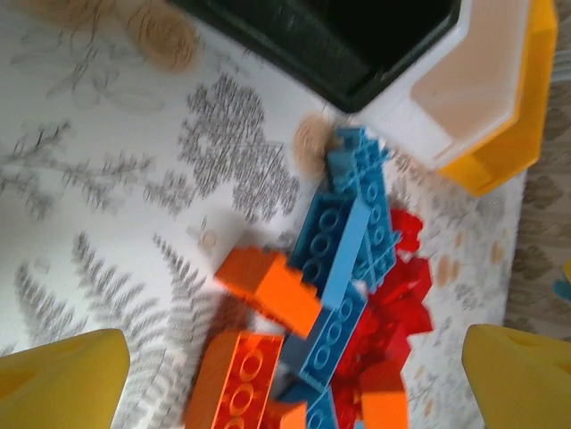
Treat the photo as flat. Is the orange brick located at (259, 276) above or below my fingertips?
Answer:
above
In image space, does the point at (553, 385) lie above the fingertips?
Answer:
no
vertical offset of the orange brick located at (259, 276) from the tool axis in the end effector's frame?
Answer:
down 2.1cm
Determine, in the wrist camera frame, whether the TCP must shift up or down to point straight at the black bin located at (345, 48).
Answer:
up
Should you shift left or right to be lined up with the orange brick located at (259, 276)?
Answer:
left
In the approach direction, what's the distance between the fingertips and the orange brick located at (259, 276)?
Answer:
5.9cm
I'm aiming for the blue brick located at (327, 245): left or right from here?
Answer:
right
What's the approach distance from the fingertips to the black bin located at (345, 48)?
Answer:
11.1cm
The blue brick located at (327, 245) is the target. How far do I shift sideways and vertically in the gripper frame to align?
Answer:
right 2.1cm, down 3.6cm
